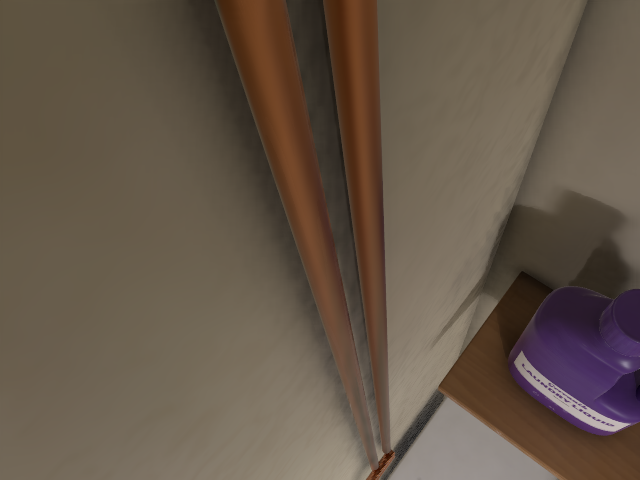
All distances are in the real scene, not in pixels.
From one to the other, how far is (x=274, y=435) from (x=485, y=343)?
0.495 m

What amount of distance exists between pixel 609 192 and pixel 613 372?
0.618 feet

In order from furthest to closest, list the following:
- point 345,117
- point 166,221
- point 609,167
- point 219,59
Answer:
point 609,167 > point 345,117 > point 166,221 > point 219,59

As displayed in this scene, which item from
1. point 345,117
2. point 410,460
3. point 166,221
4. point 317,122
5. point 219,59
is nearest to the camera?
point 219,59

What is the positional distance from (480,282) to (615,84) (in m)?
0.488

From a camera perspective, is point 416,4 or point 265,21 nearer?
point 265,21

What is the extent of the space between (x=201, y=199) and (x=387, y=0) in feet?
0.337

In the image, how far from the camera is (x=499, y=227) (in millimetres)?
803

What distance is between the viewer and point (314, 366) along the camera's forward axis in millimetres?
435

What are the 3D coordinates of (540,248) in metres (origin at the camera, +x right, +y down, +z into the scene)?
(0.300, 0.012, 0.828)

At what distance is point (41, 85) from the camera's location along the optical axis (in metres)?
0.128

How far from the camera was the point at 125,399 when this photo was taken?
23.5 centimetres

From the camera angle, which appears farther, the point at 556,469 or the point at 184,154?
the point at 556,469

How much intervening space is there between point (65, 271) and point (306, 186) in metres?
0.079

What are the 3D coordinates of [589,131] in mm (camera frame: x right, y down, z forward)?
(265, -107, 598)

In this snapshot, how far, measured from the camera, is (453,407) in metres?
1.413

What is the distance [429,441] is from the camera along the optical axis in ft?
4.547

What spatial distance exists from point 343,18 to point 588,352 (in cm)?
56.7

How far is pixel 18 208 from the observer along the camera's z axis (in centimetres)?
14.1

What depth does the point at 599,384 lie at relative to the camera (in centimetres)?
64.7

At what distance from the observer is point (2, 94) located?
122 millimetres

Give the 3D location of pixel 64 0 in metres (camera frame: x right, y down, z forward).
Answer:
(-0.051, -0.048, 0.122)

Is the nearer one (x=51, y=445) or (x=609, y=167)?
(x=51, y=445)
